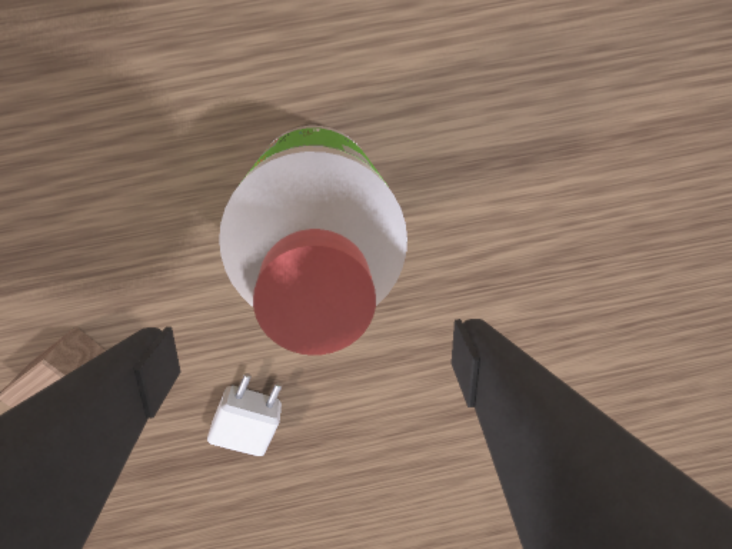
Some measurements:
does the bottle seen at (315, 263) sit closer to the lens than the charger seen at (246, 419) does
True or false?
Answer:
True
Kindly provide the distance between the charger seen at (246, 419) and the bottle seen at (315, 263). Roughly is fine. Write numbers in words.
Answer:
One hundred eighty-four millimetres
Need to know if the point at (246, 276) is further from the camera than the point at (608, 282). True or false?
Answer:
False
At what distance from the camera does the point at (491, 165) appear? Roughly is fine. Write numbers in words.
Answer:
Two hundred thirty-six millimetres
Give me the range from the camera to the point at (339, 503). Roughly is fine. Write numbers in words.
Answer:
Three hundred twenty-four millimetres
